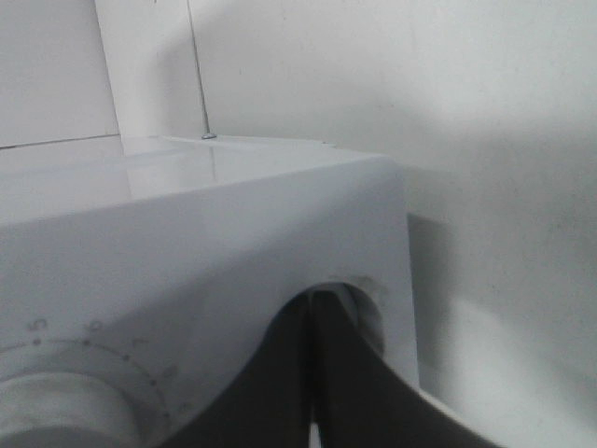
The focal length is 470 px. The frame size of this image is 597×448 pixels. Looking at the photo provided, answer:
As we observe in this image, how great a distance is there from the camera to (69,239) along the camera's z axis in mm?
87

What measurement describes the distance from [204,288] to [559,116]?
83 mm

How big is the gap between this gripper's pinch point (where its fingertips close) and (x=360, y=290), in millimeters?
19

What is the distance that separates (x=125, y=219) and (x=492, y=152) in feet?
0.28

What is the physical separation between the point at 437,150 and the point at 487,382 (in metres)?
0.06

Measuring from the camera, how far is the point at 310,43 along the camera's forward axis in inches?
7.48

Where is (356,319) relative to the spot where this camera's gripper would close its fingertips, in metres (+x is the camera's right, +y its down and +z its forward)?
(0.015, -0.002, 0.000)

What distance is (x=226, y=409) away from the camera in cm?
6.8

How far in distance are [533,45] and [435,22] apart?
0.03 m

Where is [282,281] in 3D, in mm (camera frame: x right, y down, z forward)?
(-4, 17, 107)

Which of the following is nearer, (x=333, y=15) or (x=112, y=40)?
(x=333, y=15)

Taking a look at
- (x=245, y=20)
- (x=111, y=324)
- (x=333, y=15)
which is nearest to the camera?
(x=111, y=324)

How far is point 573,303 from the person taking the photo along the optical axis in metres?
0.10

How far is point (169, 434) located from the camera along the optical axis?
0.10 metres

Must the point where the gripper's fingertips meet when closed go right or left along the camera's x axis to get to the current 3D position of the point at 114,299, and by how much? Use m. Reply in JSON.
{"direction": "left", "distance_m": 0.036}

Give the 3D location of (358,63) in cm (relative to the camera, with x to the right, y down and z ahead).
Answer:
(2.1, -4.9, 16.1)

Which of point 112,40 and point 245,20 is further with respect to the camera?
point 112,40

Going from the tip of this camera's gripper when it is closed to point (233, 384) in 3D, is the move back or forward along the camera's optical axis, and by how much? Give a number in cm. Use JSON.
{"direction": "back", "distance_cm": 4.4}

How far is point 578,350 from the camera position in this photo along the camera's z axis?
4.00 inches

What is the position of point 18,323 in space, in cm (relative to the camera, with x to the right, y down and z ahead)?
(-5.0, 2.1, 8.5)

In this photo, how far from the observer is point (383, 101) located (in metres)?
0.15

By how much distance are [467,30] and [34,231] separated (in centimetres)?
10.7

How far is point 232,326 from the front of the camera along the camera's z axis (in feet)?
0.34

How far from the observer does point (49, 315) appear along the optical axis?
8.7 cm

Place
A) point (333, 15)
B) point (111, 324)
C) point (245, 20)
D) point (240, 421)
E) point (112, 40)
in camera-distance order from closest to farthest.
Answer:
point (240, 421), point (111, 324), point (333, 15), point (245, 20), point (112, 40)

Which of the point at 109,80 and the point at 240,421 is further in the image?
the point at 109,80
